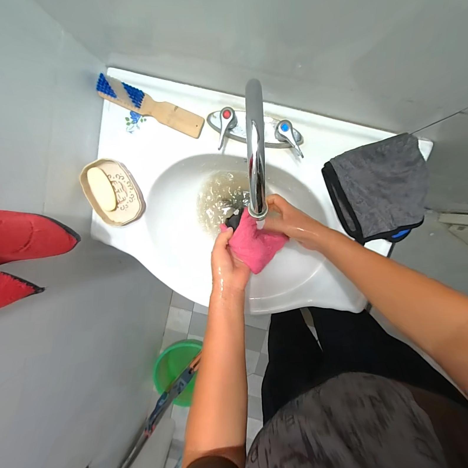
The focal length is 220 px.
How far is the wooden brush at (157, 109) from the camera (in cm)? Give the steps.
Opposite edges: (96, 82), (202, 129)
Physical size across the line of sight ≈ 22.0 cm
Size in the image = √((202 − 96)² + (129 − 82)²) = 116 px
Distance = focal length × physical size / size in the image = 220 × 22.0 / 116 = 41.7 cm
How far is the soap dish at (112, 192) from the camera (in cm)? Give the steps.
Opposite edges: (94, 161), (130, 223)
Physical size across the line of sight ≈ 14.9 cm
Size in the image = √((130 − 94)² + (223 − 161)²) = 72 px
Distance = focal length × physical size / size in the image = 220 × 14.9 / 72 = 45.5 cm
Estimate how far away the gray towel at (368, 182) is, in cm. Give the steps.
Opposite edges: (366, 144), (399, 241)
Physical size across the line of sight ≈ 18.7 cm
Size in the image = √((399 − 366)² + (241 − 144)²) = 102 px
Distance = focal length × physical size / size in the image = 220 × 18.7 / 102 = 40.3 cm
